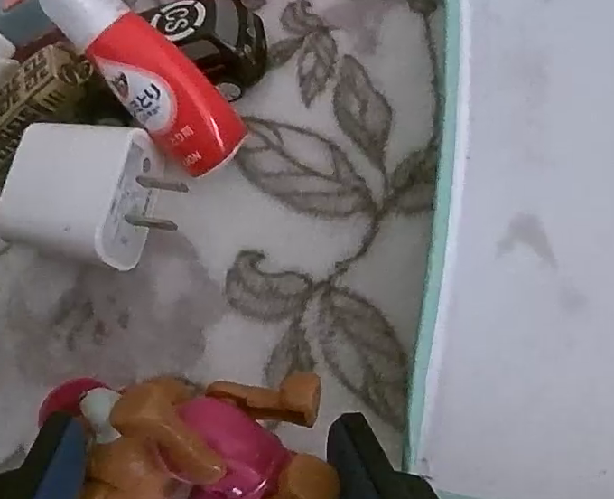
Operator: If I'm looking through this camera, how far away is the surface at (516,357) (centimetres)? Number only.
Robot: 13.7
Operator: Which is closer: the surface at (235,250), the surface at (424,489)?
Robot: surface at (424,489)
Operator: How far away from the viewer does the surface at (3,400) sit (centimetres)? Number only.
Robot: 16.0
